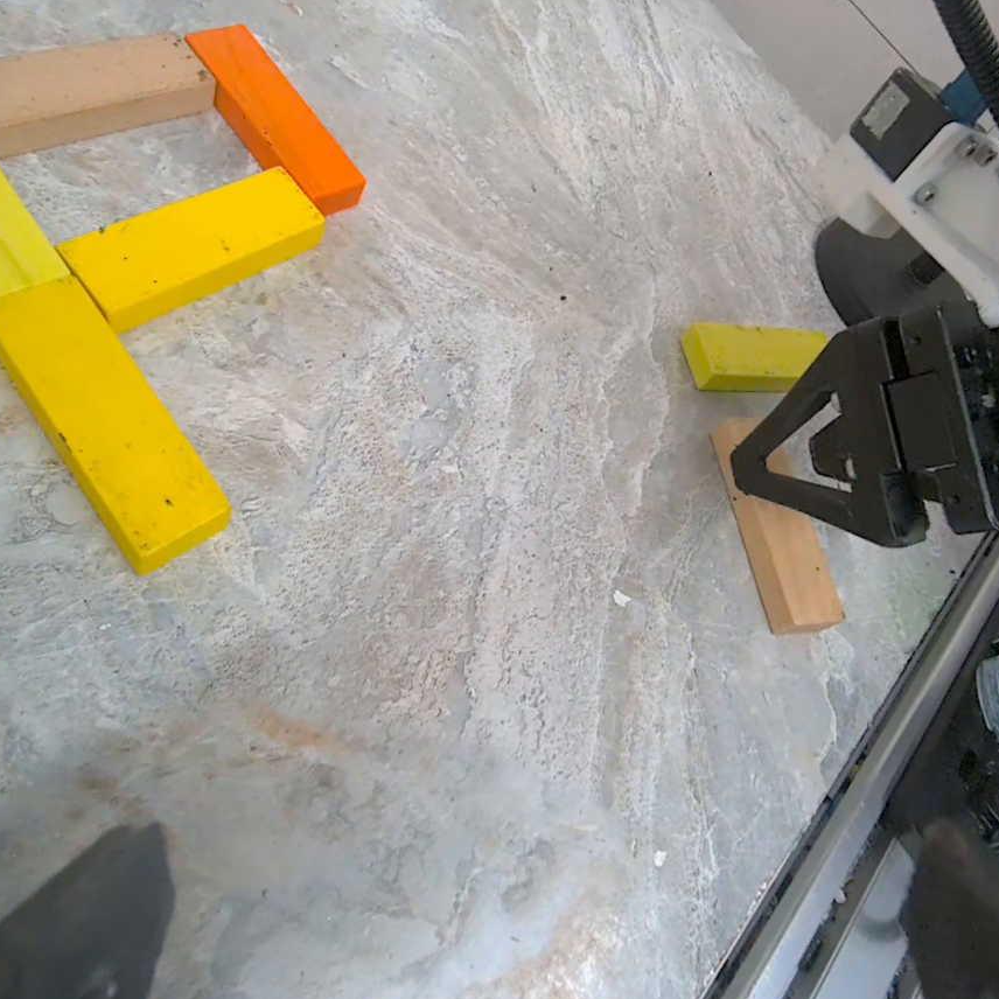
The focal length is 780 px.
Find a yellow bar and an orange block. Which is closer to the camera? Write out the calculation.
Yellow bar: at (743, 358), depth ~ 38.1 cm
Orange block: at (284, 134), depth ~ 31.9 cm
Compare the depths: 31.9 < 38.1
Closer to the camera: orange block
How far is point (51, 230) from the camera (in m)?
0.271
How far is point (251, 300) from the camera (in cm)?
29.0
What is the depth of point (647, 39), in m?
0.514
